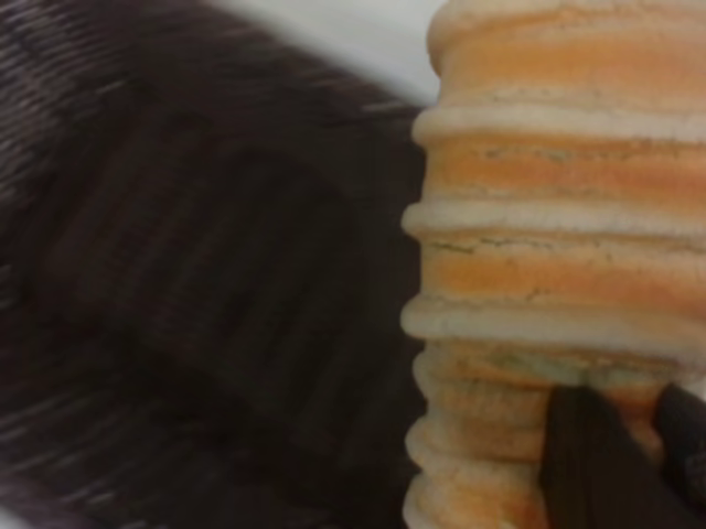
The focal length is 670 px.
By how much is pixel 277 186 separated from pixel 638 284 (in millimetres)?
240

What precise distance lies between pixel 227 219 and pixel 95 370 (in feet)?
0.317

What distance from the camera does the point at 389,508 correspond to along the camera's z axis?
29.5cm

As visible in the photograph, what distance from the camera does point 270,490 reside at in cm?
30.3

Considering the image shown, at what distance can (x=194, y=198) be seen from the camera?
0.335m

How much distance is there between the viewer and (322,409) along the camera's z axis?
0.307 m

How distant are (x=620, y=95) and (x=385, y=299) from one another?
211 millimetres

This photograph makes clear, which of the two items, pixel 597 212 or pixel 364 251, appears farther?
pixel 364 251

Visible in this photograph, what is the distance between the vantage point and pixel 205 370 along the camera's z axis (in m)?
0.317

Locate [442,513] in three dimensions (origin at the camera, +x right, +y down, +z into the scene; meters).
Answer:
(0.016, 0.042, 0.115)

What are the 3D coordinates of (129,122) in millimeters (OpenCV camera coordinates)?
(-112, -76, 349)

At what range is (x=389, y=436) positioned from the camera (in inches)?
11.84

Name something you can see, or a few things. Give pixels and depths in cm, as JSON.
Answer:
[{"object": "basket", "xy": [198, 287], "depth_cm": 32.6}, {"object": "bread", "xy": [562, 254], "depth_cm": 10.9}]

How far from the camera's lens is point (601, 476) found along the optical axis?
0.093 m

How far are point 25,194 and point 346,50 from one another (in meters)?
0.179

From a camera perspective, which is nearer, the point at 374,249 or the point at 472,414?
the point at 472,414

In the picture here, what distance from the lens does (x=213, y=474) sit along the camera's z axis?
0.982ft

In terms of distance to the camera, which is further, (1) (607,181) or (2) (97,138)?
(2) (97,138)
